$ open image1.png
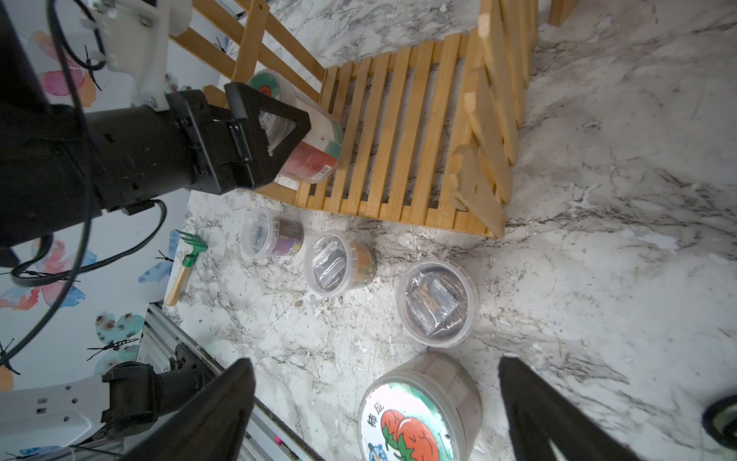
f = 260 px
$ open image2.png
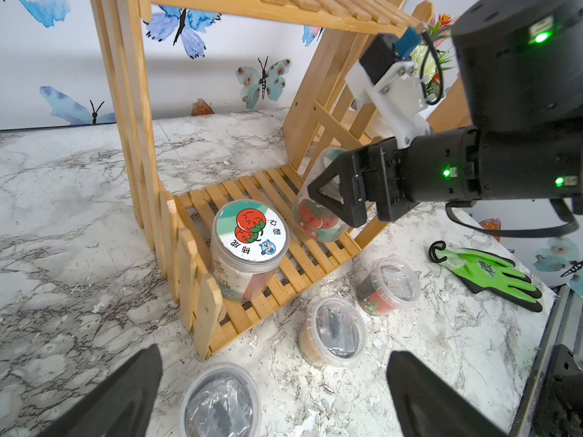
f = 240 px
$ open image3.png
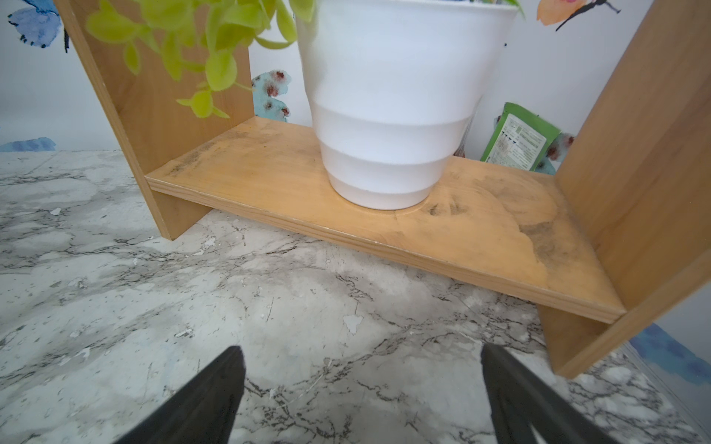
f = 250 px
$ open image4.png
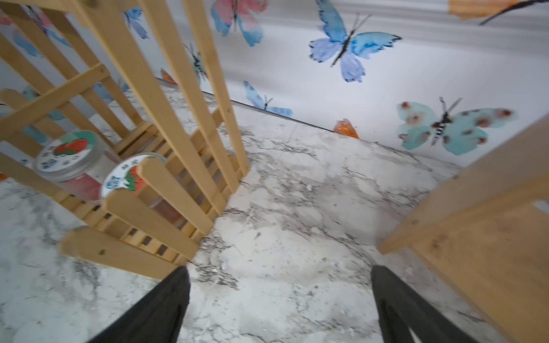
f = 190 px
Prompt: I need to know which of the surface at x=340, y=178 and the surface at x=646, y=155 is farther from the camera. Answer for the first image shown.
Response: surface at x=340, y=178

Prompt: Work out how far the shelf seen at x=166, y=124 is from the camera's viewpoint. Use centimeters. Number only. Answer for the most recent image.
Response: 18.8

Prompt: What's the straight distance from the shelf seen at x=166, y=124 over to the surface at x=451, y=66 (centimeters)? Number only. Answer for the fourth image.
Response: 38.5

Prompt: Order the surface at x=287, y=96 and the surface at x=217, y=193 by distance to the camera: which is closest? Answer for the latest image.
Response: surface at x=217, y=193

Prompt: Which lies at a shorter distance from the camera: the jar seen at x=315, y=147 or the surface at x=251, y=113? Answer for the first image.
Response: surface at x=251, y=113

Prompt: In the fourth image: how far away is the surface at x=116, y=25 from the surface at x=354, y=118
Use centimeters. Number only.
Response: 37.9

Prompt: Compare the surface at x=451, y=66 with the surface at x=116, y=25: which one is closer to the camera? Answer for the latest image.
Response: surface at x=116, y=25

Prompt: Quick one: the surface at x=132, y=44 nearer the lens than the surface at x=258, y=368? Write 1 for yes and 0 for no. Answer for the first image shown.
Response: 1

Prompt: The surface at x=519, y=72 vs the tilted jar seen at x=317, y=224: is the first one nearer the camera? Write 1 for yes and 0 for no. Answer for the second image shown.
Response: 1

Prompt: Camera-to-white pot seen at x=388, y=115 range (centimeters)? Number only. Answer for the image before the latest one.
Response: 13.2

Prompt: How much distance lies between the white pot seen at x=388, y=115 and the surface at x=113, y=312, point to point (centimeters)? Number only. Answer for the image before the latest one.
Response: 24.5

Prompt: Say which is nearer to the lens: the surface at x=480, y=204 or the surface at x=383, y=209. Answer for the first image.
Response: surface at x=480, y=204

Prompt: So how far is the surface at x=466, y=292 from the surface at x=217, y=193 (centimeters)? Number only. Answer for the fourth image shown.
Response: 30.9

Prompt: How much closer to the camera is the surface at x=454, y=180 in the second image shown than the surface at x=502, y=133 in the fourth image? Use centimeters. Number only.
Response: 11.8

